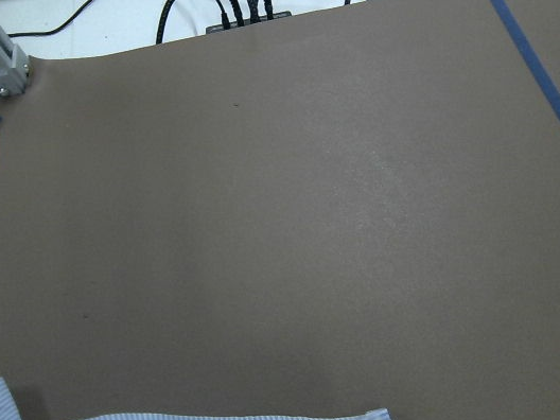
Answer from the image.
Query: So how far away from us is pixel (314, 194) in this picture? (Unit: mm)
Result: It's 317 millimetres away.
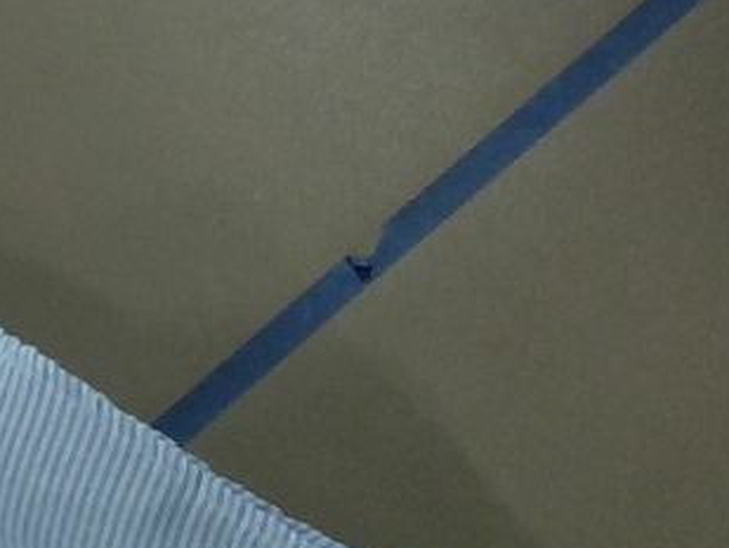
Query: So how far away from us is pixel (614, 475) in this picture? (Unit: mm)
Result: It's 236 millimetres away.
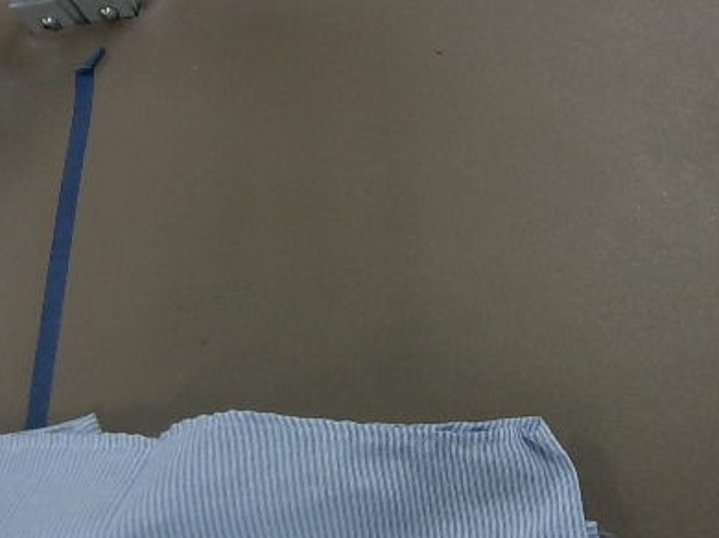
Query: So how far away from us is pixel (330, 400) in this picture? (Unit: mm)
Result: It's 353 millimetres away.
